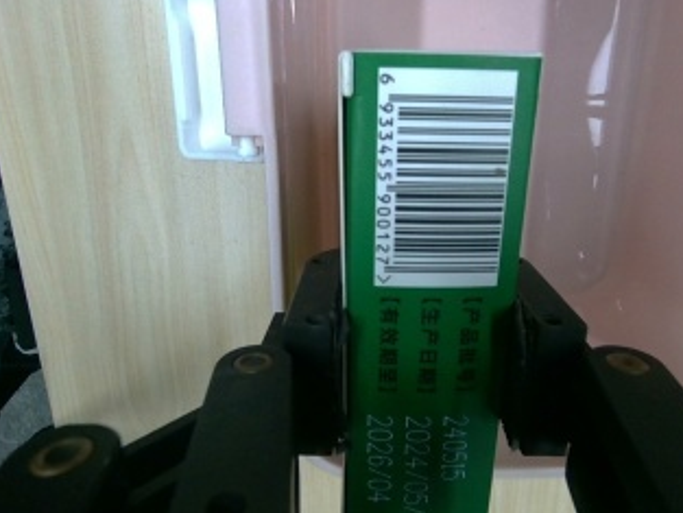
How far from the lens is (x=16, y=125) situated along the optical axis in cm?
23.8

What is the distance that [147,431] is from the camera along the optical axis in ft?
0.932

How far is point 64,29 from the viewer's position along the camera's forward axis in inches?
8.84

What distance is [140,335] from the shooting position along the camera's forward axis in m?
0.267

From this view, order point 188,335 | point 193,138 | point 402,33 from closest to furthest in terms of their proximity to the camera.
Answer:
1. point 193,138
2. point 402,33
3. point 188,335

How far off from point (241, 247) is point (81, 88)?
0.344ft

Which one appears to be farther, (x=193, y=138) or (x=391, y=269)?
(x=193, y=138)

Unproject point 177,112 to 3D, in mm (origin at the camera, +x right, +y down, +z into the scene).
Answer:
(-45, -40, 133)

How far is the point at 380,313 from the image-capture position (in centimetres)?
7.6

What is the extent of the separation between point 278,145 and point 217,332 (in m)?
0.176

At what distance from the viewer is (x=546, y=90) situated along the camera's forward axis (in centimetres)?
21.7

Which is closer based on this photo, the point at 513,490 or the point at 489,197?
the point at 489,197

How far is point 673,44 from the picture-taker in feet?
0.644

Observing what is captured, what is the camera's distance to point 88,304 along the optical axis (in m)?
0.263

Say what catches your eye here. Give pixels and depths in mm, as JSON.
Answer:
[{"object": "green carton", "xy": [435, 215], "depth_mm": 71}]

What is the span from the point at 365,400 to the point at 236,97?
70mm

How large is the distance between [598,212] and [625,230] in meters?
0.015

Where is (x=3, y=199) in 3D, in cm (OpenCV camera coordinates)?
(-20.1, -3.4, 29.6)
